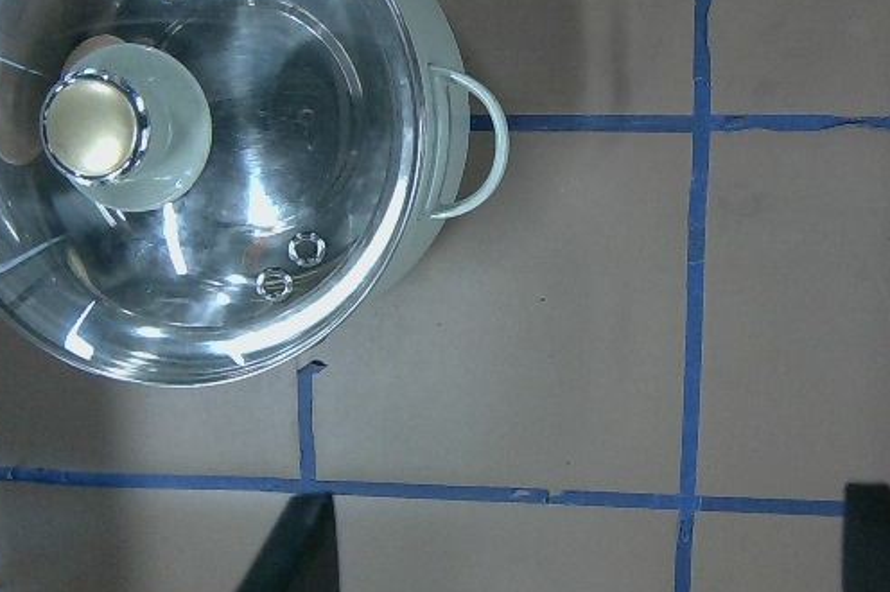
**how far left right up down to get on the pot handle
Report lengths in inches.**
left 1.6 inches; up 3.6 inches

**What translation, sideways and vertical only, points the jaws at the lid at [185, 124] (inches)?**
left 6.0 inches; up 2.8 inches

**Quick check: fingertips to the pot handle, along the approach axis, how far (inches)?**
roughly 9.3 inches

**Robot, how far forward along the gripper's pointing direction is the lid at [185, 124] from your fingertips (inches)?**
roughly 7.6 inches

